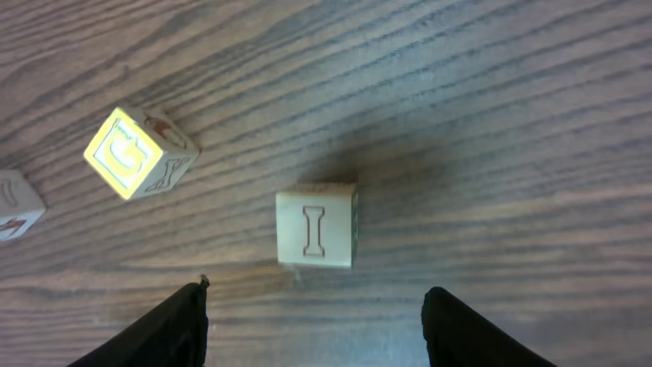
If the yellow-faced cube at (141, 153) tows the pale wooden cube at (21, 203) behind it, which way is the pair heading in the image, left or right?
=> Right
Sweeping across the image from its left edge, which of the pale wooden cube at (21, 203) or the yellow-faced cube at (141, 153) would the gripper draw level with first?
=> The pale wooden cube
